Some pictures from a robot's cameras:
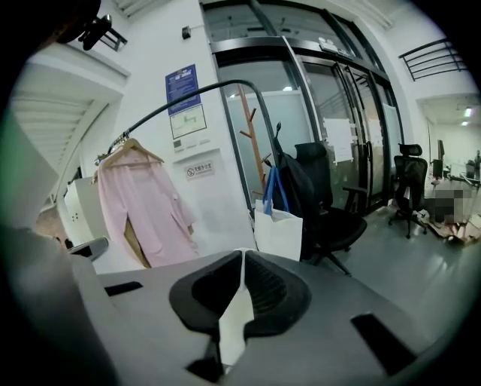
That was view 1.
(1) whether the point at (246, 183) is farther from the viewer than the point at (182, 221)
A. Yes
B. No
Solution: A
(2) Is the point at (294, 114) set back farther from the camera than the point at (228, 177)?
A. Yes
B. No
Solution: A
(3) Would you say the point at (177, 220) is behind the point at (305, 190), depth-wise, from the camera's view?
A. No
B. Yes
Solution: B
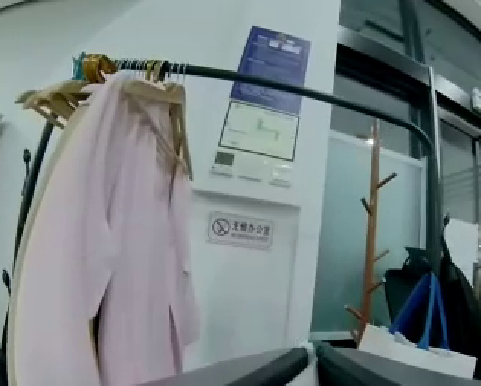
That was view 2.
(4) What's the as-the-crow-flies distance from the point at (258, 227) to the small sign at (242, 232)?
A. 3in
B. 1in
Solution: A
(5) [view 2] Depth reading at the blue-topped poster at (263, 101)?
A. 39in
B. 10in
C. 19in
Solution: A
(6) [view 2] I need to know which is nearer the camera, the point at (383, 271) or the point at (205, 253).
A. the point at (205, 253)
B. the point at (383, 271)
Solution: A
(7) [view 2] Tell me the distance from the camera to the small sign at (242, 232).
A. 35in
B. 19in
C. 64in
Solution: A
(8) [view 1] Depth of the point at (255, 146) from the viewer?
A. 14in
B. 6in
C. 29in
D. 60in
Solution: C
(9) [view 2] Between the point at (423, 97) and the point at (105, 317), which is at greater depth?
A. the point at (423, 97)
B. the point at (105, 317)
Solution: A
